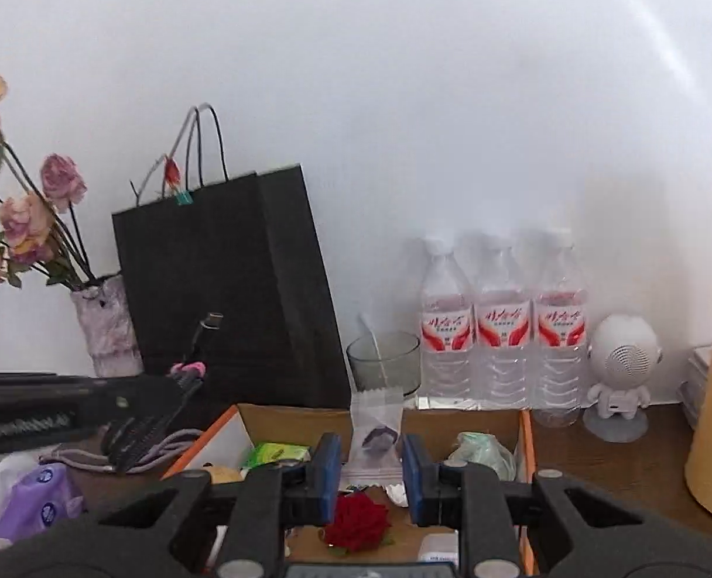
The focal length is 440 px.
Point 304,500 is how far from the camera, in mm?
It's about 87mm away.
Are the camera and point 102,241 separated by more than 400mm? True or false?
True.
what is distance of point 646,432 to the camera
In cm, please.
39.8cm or so.
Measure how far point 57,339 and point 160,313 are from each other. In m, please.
I'd say 0.494m.
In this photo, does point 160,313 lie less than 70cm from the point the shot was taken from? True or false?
True.
